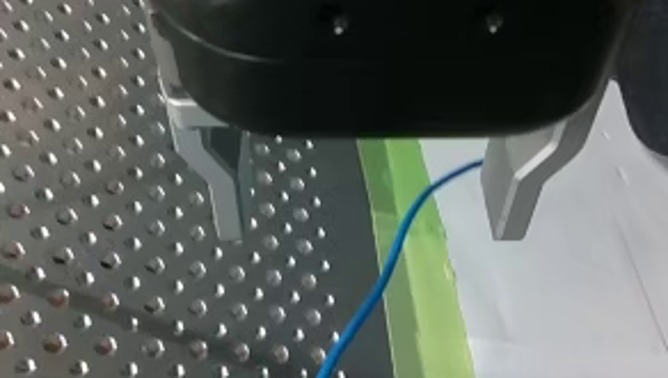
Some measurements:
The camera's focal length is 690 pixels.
### i need the depth for point (239,294)
Roughly is fine. Don't use digits.
Three hundred thirty-two millimetres

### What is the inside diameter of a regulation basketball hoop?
18 inches (about 45.7 cm)

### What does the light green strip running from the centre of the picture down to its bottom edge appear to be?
It appears to be a strip of green adhesive tape.

### depth from camera for point (401,331)
Roughly is fine. Don't use digits.
Three hundred sixty-eight millimetres

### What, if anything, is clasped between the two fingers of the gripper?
Nothing is clasped.

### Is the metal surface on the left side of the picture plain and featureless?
No, it is covered with a pattern of small, shiny, rounded features.

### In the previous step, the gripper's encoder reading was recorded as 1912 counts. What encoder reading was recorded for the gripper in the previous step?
The recorded encoder reading was 1912 counts.

